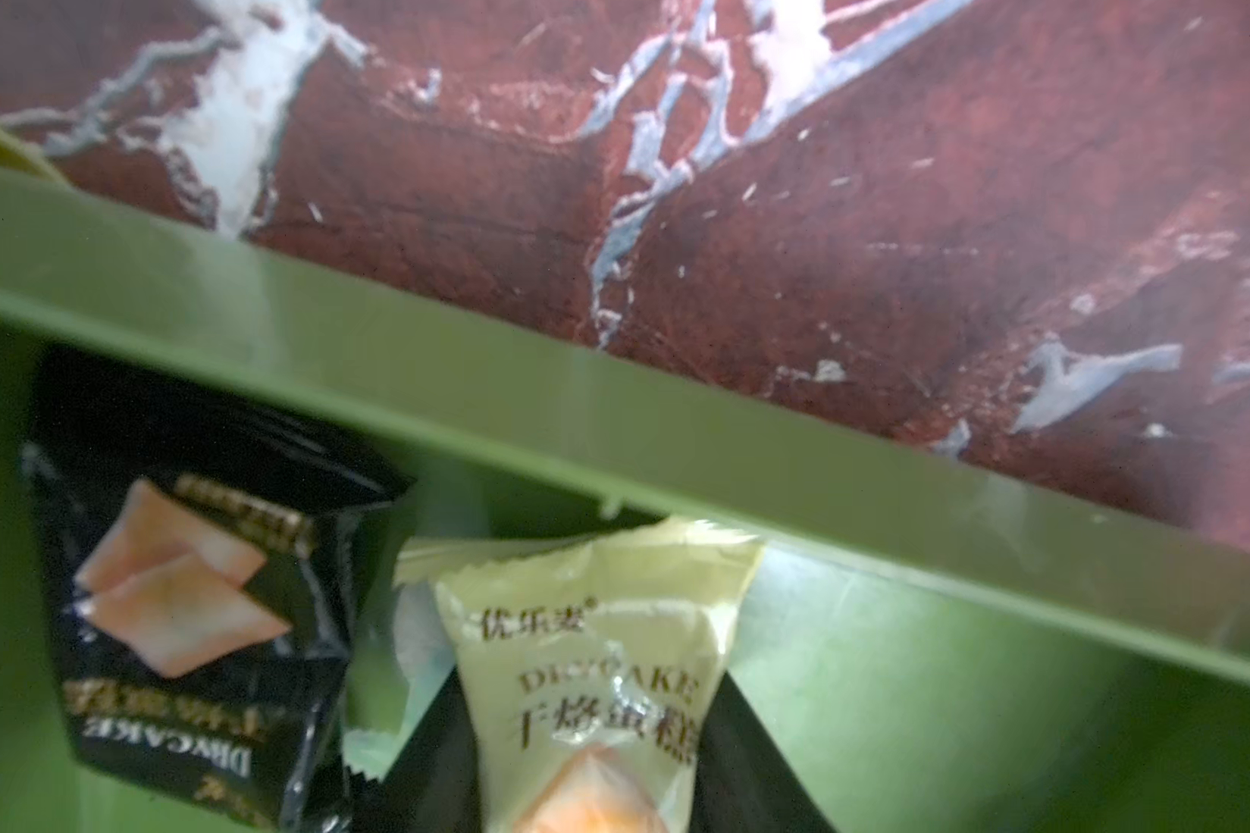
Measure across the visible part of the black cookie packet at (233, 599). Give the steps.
Real size ≈ 4.4 cm
Edges: (41, 567), (352, 619)
Size in pixels = √((352 - 41)² + (619 - 567)²) = 315 px
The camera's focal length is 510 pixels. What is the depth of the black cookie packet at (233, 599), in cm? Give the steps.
Distance = focal length · real size / size in pixels = 510 · 4.4 / 315 = 7.1 cm
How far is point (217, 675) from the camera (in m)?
0.08
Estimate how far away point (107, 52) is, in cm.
7.6
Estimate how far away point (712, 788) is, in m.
0.07
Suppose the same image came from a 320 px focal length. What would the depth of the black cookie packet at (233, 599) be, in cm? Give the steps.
Distance = focal length · real size / size in pixels = 320 · 4.4 / 315 = 4.5 cm
